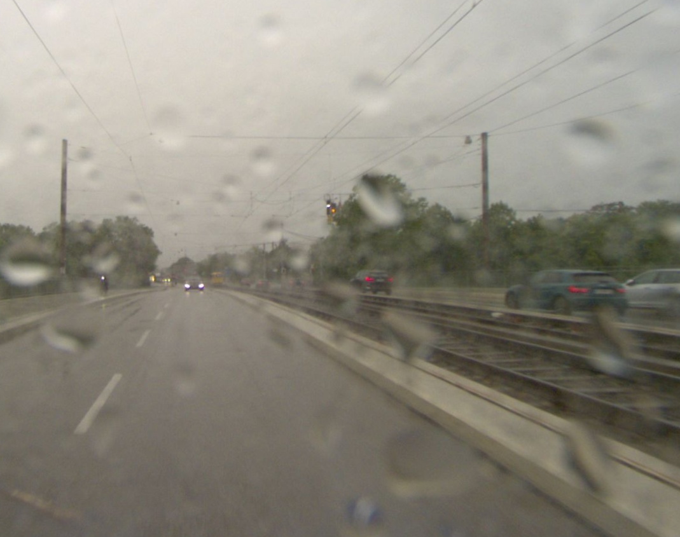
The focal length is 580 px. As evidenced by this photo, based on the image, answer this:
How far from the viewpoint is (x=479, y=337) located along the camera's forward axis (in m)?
12.5

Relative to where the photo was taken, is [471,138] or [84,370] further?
[471,138]

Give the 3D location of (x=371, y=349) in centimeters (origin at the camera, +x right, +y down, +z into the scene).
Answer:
(40, 130, 980)

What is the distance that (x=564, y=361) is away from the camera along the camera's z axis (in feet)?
32.8

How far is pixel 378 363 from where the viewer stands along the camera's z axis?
8557 millimetres

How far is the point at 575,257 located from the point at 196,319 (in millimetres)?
70764

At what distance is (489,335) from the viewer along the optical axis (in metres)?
12.3

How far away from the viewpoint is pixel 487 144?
45762mm

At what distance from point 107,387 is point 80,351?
389 cm

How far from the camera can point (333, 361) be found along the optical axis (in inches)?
367

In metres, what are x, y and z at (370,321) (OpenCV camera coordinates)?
(0.61, 1.40, 16.05)

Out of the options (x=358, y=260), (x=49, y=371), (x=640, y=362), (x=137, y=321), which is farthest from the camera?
(x=358, y=260)

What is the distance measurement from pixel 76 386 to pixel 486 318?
12.6m

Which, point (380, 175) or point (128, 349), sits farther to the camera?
point (380, 175)

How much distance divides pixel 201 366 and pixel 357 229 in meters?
67.6

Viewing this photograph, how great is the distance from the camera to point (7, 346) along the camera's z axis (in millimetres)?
11857

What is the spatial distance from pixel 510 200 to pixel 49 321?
78.3m

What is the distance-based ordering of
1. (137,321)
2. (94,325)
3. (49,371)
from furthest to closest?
1. (137,321)
2. (94,325)
3. (49,371)

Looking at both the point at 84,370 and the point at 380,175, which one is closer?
the point at 84,370

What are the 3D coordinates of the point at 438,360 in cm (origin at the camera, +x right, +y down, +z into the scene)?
(132, 136, 928)

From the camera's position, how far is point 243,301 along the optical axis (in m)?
24.8

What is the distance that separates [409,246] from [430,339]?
200 ft

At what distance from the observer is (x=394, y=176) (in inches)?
2989
